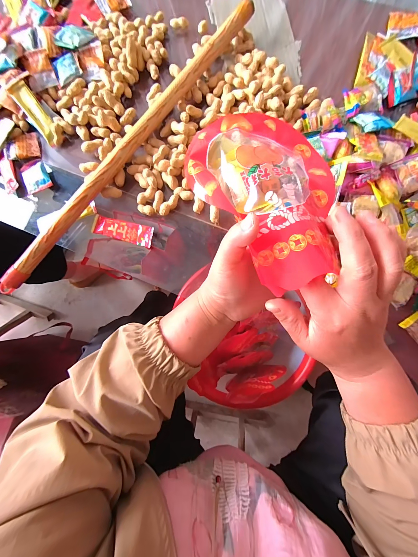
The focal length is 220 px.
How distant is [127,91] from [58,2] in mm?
250

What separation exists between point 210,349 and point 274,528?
186mm

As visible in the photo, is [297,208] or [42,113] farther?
[42,113]

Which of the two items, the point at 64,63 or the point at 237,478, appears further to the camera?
the point at 64,63

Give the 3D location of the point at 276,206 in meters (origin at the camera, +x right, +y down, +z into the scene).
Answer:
(0.060, -0.064, 0.193)

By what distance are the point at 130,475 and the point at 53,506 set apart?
8.6 centimetres

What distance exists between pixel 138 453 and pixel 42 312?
800mm

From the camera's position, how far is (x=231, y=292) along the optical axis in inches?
8.60

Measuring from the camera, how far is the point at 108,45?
39.5 cm

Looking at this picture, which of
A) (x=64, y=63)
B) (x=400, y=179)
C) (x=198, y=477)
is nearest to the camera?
(x=198, y=477)

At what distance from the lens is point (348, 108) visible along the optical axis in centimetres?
35.5

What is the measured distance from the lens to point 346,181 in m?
0.336

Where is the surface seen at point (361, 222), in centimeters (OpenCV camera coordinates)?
(12.0, -4.4, 17.1)

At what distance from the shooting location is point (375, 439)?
0.217 metres

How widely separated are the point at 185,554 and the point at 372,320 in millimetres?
265

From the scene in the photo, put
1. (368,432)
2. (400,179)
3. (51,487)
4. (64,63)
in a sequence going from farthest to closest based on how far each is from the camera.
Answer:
(64,63) → (400,179) → (368,432) → (51,487)

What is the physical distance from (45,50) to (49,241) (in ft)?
1.092

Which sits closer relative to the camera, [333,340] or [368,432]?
[333,340]

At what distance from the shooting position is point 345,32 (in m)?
0.559

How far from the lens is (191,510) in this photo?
0.230 m

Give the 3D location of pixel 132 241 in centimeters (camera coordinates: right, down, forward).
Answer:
(-12.7, -6.2, 36.5)

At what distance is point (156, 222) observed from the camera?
1.981 ft

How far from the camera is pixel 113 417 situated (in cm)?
22.6
